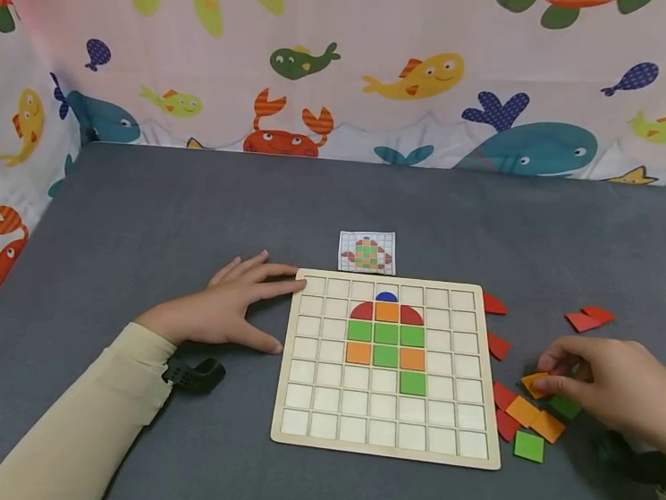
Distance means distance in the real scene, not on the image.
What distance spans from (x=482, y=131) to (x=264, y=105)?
29.0cm

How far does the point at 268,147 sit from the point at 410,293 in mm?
320

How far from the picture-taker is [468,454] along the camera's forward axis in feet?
1.382

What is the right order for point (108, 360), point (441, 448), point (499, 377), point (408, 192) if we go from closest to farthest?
1. point (108, 360)
2. point (441, 448)
3. point (499, 377)
4. point (408, 192)

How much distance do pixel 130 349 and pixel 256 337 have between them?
12.3 cm

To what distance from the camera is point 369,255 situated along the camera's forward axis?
0.558 m

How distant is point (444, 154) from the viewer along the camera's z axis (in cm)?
64.0

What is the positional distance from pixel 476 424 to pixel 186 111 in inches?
22.20

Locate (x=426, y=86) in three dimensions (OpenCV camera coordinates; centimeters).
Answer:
(11.1, -21.8, 54.9)

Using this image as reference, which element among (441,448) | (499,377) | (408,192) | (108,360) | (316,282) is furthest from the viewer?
(408,192)

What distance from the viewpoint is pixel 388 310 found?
1.672ft

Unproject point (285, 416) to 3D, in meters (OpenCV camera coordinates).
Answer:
(-0.049, 0.190, 0.434)

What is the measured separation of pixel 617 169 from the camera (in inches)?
24.98

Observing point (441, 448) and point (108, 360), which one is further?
point (441, 448)

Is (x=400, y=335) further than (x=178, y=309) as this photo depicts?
Yes

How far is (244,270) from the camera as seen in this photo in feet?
1.670

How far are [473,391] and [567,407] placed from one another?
95 millimetres

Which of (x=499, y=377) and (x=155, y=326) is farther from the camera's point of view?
(x=499, y=377)

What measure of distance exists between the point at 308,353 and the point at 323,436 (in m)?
0.095

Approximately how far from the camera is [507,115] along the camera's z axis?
0.580 meters

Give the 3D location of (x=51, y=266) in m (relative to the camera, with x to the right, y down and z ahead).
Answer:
(-0.366, 0.023, 0.529)

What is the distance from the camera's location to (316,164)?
652 mm

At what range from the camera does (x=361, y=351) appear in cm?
47.7
